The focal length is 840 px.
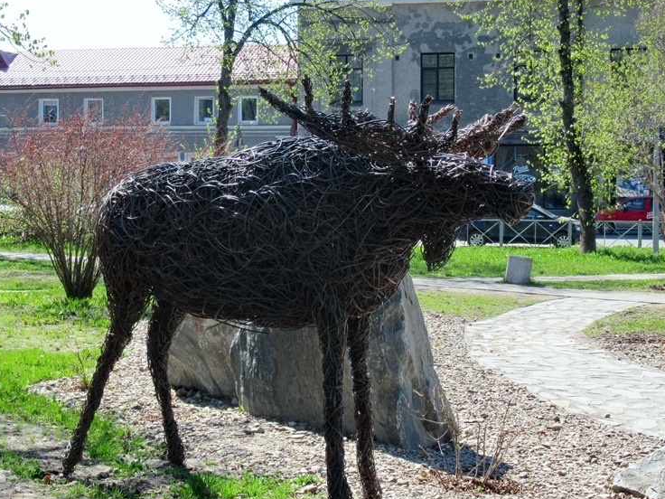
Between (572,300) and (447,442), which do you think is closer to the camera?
(447,442)

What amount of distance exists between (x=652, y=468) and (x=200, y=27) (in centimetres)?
1866

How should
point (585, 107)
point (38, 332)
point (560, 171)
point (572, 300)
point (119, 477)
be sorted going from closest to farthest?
point (119, 477) < point (38, 332) < point (572, 300) < point (585, 107) < point (560, 171)

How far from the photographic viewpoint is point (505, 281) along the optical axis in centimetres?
1738

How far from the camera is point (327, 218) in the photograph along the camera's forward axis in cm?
448

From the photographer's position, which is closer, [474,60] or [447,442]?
[447,442]

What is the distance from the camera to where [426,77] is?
3325 centimetres

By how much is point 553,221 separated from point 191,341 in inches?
785

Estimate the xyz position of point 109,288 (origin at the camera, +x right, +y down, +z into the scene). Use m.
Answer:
(-1.43, 0.25, 5.37)

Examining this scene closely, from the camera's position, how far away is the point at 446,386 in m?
8.39

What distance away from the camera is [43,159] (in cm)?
1223

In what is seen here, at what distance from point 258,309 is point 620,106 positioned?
12972mm

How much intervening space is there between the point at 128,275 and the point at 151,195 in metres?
0.52

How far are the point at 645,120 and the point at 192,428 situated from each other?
11.9 m

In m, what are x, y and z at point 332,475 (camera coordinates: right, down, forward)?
(0.00, 1.20, 4.47)

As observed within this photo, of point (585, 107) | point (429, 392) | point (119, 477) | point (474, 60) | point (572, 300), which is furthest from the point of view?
point (474, 60)

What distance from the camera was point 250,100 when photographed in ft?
96.0

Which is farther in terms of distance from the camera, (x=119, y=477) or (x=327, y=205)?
(x=119, y=477)

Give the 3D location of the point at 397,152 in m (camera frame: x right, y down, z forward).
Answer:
(0.34, -0.51, 4.39)

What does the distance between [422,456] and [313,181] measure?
2582mm

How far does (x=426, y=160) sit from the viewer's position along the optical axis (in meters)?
4.36

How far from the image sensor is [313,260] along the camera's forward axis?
4.50 meters

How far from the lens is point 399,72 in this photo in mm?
32970
